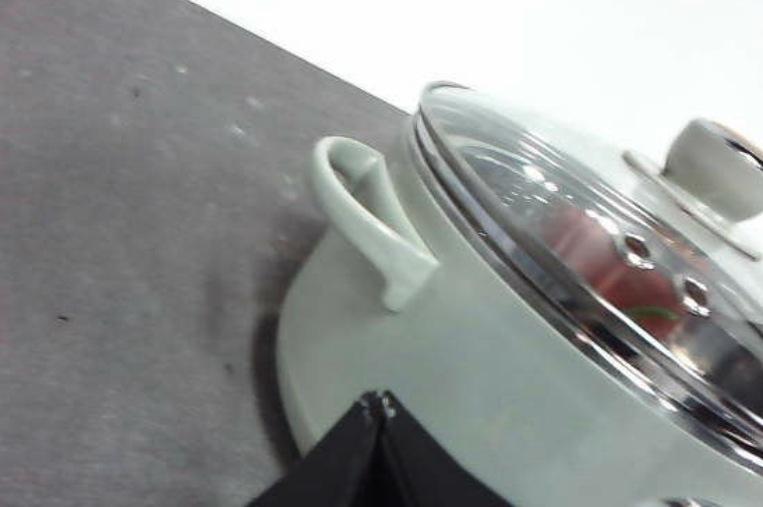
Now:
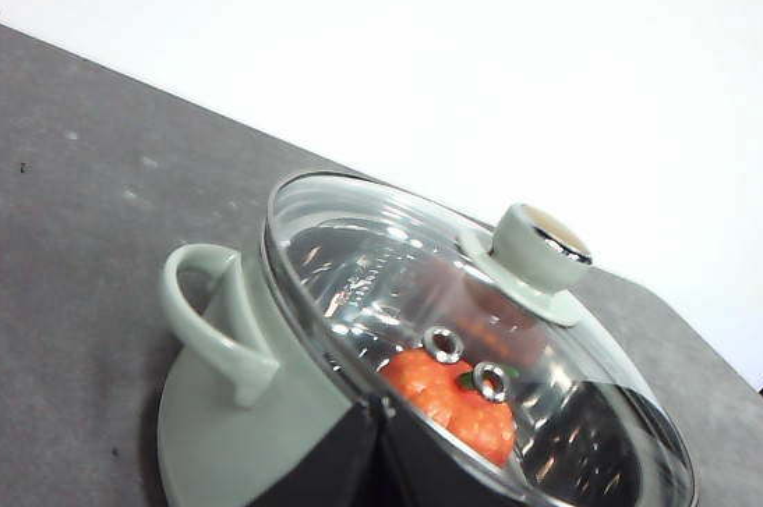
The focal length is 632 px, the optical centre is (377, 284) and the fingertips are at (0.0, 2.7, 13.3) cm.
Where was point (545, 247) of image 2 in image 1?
[739, 161]
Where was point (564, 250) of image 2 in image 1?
[761, 165]
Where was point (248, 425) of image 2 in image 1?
[395, 332]
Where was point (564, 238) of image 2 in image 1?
[760, 156]
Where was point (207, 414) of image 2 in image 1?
[343, 321]
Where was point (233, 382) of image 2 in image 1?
[385, 277]
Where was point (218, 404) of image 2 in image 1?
[356, 310]
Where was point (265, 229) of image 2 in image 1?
[415, 119]
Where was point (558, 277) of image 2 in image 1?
[750, 199]
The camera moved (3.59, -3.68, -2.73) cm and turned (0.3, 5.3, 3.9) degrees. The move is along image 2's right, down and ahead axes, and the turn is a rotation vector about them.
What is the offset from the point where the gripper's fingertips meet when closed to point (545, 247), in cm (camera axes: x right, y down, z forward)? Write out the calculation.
Match in image 1: (739, 161)
Lens distortion: small
Corrected for the turn = (739, 161) rotated by (-0.3, -5.3, -3.9) degrees = (656, 149)
Shift in x = 656 - 545 = 111 px
Pixels from centre = 656 - 377 = 279 px
Depth = (focal length * move right - pixels from centre * move ahead) / shift = (632 * 3.59 - 279 * (-2.73)) / 111 = (2268.88 - (-761.67)) / 111 = 3030.55 / 111 = 27.3 cm
Right of the camera = (x - centre x) * depth / focal length = (545 - 377) * 27.3 / 632 = 7.3 cm
Down from the camera = (y - centre y) * depth / focal length = (247 - 284) * 27.3 / 632 = -1.6 cm
From the fingertips = (right, down, depth) - fingertips = (7.3, -1.6, 27.3) - (0.0, 2.7, 13.3) = (7.3, -4.3, 14.0) cm
Would closing now pinch that exact spot? no
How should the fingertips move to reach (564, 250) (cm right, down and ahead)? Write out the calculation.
Match in image 1: (761, 165)
Lens distortion: small
Corrected for the turn = (761, 165) rotated by (-0.3, -5.3, -3.9) degrees = (676, 152)
Shift in x = 676 - 564 = 112 px
Pixels from centre = 676 - 377 = 299 px
Depth = (focal length * move right - pixels from centre * move ahead) / shift = (632 * 3.59 - 299 * (-2.73)) / 112 = (2268.88 - (-816.27)) / 112 = 3085.15 / 112 = 27.5 cm
Right of the camera = (x - centre x) * depth / focal length = (564 - 377) * 27.5 / 632 = 8.1 cm
Down from the camera = (y - centre y) * depth / focal length = (250 - 284) * 27.5 / 632 = -1.5 cm
From the fingertips = (right, down, depth) - fingertips = (8.1, -1.5, 27.5) - (0.0, 2.7, 13.3) = (8.1, -4.2, 14.2) cm
Would closing now pinch that exact spot? no
